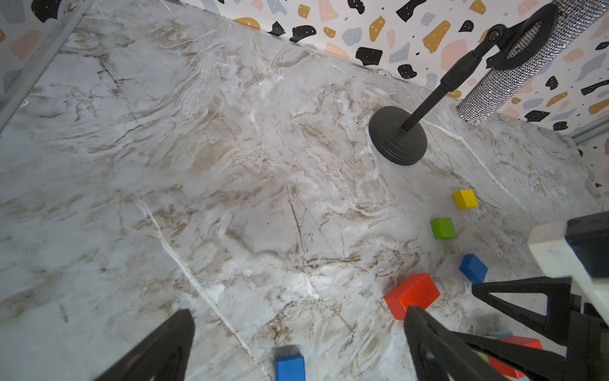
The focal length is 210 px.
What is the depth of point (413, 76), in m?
0.504
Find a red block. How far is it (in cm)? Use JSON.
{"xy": [417, 291], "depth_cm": 27.1}
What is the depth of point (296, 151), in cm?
33.3
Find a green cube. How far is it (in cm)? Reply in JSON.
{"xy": [442, 226], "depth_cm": 33.9}
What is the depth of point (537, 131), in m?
0.553
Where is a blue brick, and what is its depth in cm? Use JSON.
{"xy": [288, 365], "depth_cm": 22.2}
